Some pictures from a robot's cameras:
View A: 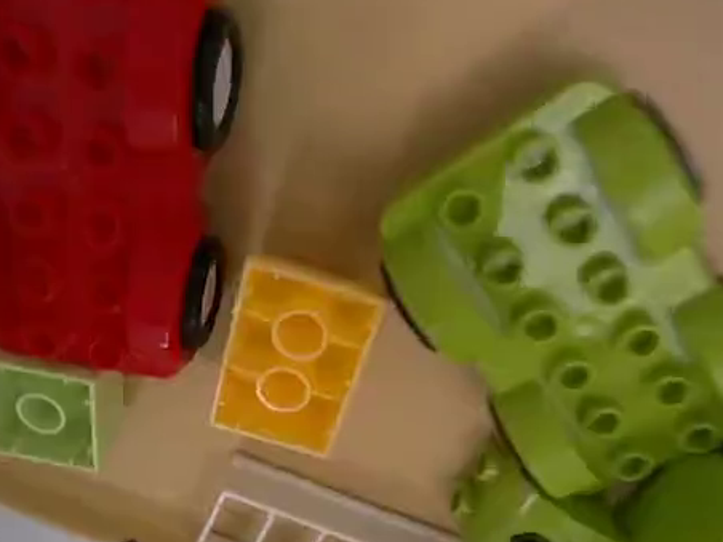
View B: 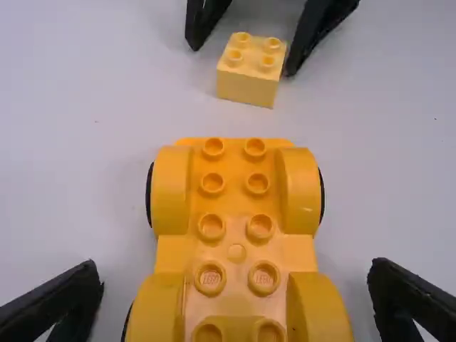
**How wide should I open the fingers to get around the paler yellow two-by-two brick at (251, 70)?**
Roughly 33 millimeters

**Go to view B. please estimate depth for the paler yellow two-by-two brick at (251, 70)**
Roughly 142 millimeters

